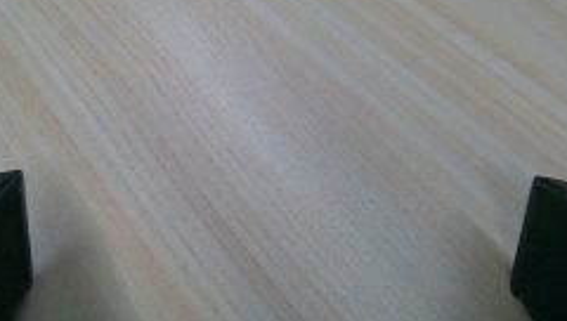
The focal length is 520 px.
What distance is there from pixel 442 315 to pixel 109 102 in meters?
0.081

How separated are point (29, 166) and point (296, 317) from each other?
2.47 inches

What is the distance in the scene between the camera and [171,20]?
0.407ft

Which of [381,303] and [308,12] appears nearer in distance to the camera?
[381,303]

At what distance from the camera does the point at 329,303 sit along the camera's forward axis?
0.098 metres

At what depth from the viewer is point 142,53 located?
119 mm

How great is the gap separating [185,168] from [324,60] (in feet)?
0.140

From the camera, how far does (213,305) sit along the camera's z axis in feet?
0.311

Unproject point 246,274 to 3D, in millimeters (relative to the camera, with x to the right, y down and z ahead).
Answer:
(-7, 22, 98)

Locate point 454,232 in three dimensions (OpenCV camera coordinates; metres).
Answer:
(0.033, 0.014, 0.107)

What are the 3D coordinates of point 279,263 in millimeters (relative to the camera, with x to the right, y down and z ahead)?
(-1, 20, 100)

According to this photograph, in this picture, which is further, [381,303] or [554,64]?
[554,64]

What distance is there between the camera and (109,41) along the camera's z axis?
0.392ft

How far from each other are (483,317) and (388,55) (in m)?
0.061

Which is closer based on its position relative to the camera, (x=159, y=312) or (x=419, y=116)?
(x=159, y=312)

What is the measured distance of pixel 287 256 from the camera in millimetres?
101

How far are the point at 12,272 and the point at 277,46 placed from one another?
0.256ft

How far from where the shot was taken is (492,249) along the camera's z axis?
0.349 feet

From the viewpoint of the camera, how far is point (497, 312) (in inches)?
3.97

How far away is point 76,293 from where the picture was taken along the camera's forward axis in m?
0.093

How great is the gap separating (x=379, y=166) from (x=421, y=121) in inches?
0.61
